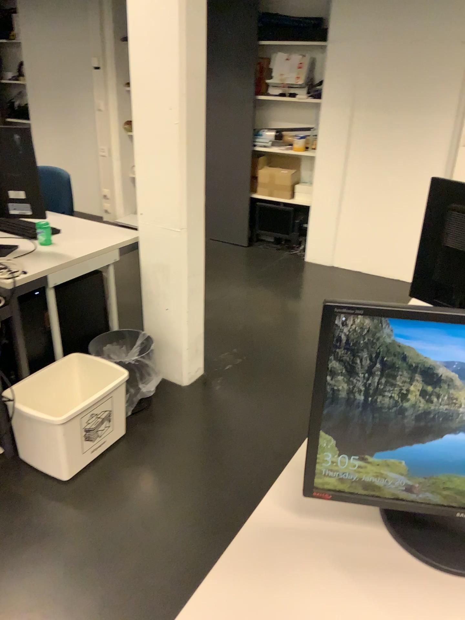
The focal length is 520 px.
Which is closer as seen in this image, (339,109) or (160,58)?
(160,58)

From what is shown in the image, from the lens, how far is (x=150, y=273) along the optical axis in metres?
2.39

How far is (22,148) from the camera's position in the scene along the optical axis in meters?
2.10

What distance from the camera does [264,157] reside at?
14.6 feet

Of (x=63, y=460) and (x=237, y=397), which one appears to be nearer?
(x=63, y=460)

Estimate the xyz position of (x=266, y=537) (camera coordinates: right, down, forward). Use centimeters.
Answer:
(6, 41, 91)

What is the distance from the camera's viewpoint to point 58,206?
117 inches

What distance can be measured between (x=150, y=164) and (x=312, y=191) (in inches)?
88.5

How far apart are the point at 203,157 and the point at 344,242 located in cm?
136

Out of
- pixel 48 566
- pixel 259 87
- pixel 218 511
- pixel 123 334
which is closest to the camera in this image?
pixel 48 566

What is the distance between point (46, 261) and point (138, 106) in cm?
73

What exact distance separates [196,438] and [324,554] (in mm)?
1428

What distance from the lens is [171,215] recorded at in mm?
2299

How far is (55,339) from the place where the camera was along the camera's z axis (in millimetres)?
2223

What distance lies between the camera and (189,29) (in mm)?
2010

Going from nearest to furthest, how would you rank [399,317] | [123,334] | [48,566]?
[399,317], [48,566], [123,334]

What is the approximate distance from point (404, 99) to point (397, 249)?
108 centimetres

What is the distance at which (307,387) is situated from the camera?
264 centimetres

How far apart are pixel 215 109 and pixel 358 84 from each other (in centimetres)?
126

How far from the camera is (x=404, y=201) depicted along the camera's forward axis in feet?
12.6

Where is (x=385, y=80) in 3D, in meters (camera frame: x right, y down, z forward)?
(1.07, -1.56, 3.61)

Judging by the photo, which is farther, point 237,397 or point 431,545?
point 237,397

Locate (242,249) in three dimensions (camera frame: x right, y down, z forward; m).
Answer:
(0.10, -0.49, 4.66)
